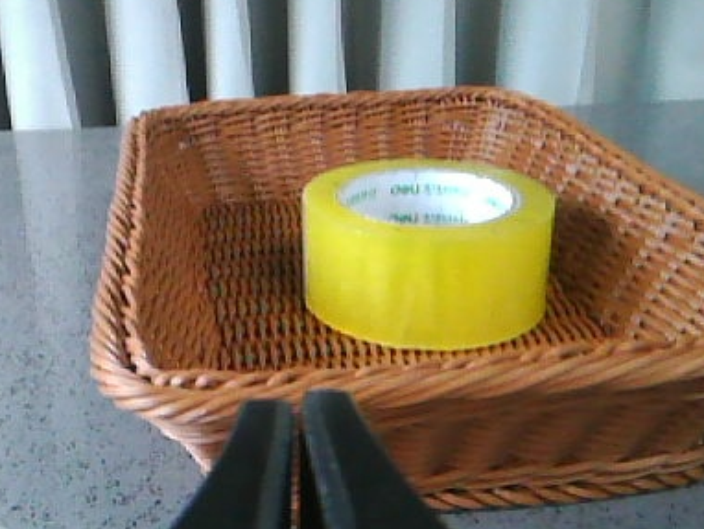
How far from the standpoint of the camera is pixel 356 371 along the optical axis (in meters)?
0.246

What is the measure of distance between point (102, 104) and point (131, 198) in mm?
407

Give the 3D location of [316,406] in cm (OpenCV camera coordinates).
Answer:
(-0.4, 1.7, 10.7)

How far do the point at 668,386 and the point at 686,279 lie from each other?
11.6 centimetres

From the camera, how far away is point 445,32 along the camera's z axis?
75.0cm

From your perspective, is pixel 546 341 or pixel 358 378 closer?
pixel 358 378

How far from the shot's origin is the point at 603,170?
44.2 cm

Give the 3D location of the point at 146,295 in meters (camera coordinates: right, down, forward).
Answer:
(-0.073, 0.011, 0.319)

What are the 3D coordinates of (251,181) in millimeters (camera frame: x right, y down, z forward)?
(-61, -50, 541)

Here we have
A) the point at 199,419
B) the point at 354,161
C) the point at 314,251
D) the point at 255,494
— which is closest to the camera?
the point at 255,494

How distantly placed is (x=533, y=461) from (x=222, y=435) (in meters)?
0.104

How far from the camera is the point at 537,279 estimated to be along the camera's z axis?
387 mm

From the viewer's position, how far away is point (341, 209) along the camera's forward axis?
15.28 inches

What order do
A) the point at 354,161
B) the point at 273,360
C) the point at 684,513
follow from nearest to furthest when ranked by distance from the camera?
the point at 684,513, the point at 273,360, the point at 354,161

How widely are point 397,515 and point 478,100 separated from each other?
0.500 meters

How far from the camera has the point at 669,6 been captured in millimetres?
778

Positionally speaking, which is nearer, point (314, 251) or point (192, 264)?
point (314, 251)

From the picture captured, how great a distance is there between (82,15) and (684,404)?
60.9cm

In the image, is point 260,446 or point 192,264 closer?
point 260,446

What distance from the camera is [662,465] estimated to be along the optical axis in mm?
303

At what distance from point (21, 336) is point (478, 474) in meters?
0.227

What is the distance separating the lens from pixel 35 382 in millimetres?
372

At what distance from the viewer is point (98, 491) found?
30.7 cm
